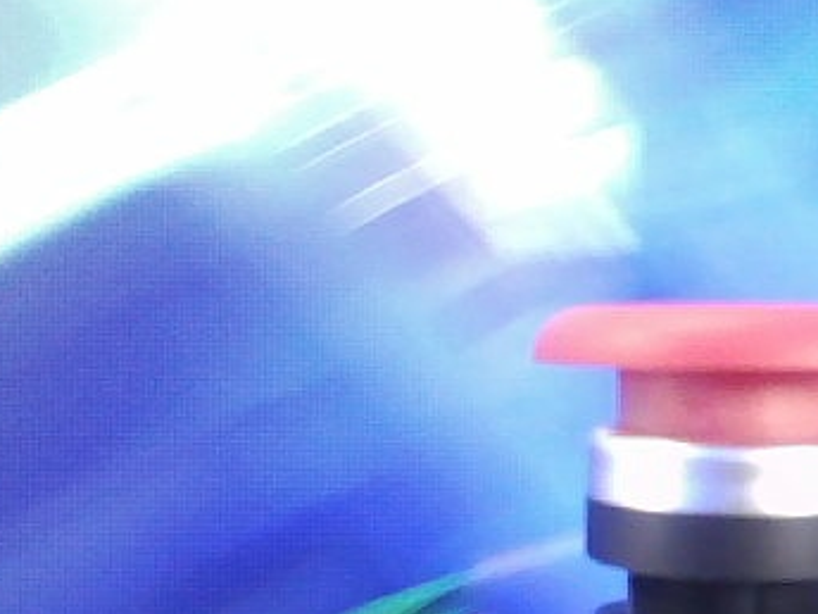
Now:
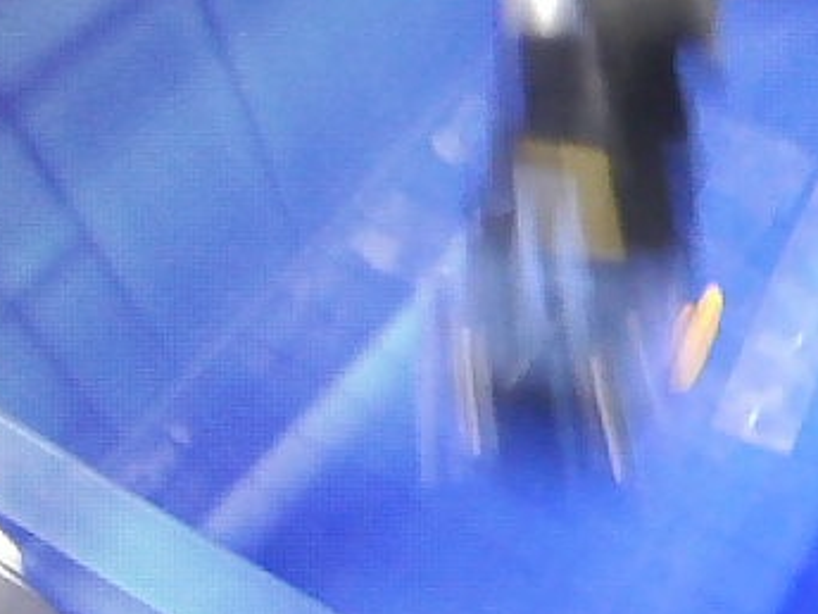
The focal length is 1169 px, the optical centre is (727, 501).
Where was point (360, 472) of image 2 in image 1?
hidden
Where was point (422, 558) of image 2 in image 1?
out of view
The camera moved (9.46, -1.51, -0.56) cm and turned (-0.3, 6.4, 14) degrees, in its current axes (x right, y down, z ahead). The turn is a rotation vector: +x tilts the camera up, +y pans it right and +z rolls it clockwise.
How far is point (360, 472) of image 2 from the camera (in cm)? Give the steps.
In image 1: hidden, so can't triangulate
Depth by eye: about 40.5 cm
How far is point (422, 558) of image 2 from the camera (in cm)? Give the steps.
In image 1: out of view, so can't triangulate
Depth by eye: about 39.4 cm
